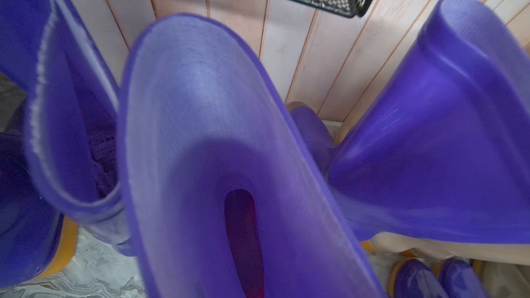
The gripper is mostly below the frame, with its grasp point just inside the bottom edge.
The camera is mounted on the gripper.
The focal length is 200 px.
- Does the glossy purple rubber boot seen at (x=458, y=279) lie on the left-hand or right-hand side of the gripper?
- right
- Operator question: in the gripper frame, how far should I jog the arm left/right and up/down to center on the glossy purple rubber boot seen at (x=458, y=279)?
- 11.1 inches right, 7.5 inches down
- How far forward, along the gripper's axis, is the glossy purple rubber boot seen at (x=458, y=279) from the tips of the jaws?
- 6.1 inches
